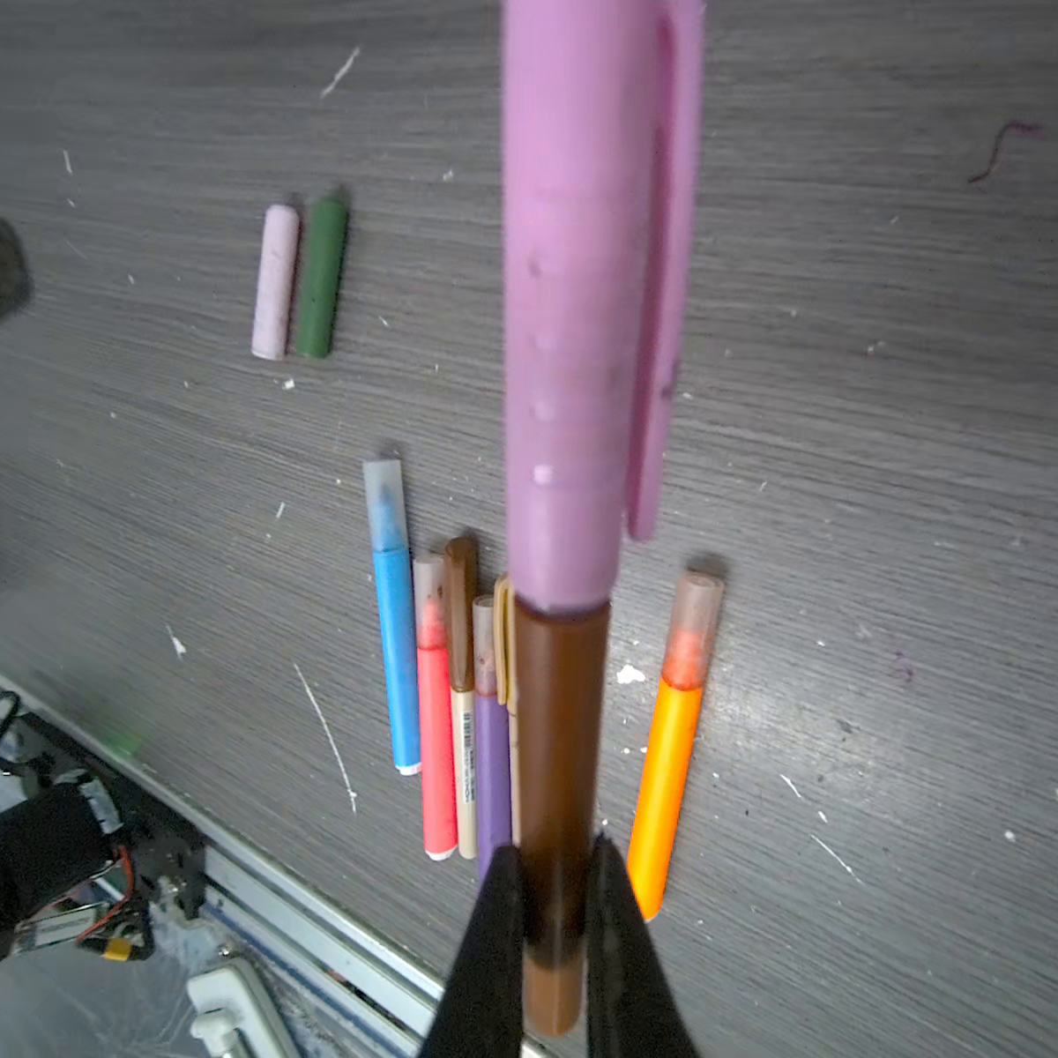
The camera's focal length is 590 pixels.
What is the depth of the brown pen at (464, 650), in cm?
25.1
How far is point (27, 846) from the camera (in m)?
0.359
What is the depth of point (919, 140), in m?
0.157
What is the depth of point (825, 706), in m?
0.195
